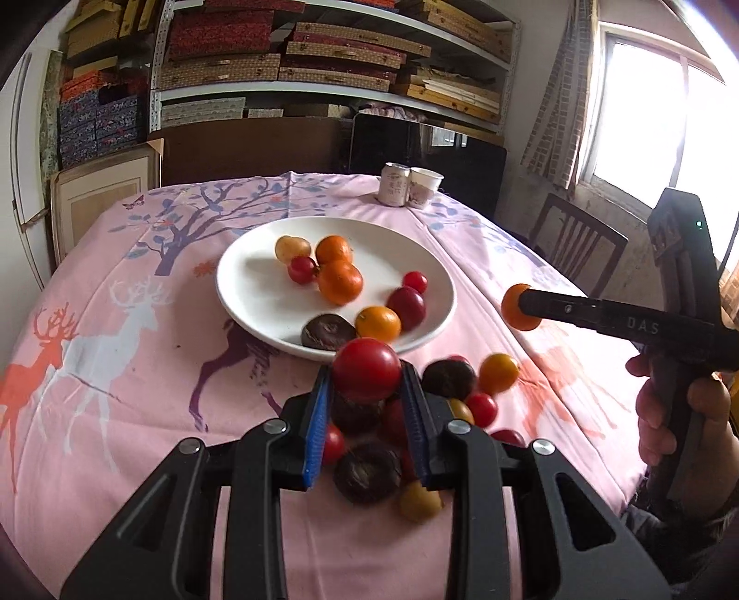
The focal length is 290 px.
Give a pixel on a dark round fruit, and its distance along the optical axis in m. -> (367, 473), 0.151 m
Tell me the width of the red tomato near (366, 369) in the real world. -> about 0.029 m
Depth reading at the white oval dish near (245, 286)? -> about 0.284 m
